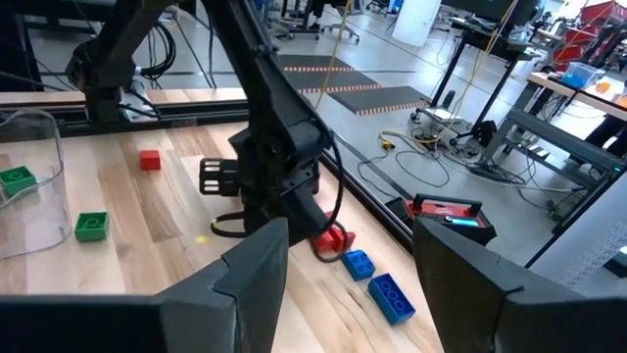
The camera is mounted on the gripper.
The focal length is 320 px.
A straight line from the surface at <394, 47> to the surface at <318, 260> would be 5.69 m long.
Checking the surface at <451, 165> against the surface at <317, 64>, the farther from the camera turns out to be the surface at <317, 64>.
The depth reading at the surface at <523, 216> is 2.46 m.
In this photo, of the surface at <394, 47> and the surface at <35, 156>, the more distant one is the surface at <394, 47>.
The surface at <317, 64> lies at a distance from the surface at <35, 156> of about 3.97 m.
